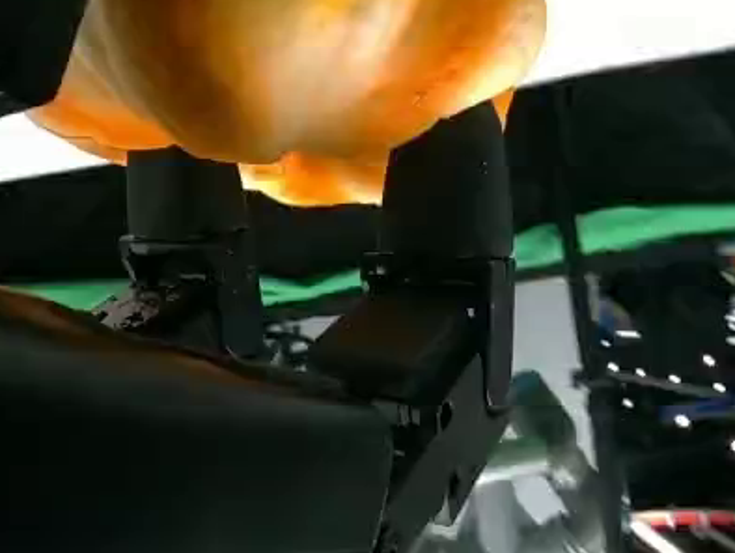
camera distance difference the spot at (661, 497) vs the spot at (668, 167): 4.7 m.
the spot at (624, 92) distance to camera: 0.9 m.
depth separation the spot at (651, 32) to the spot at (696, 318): 2.6 m.
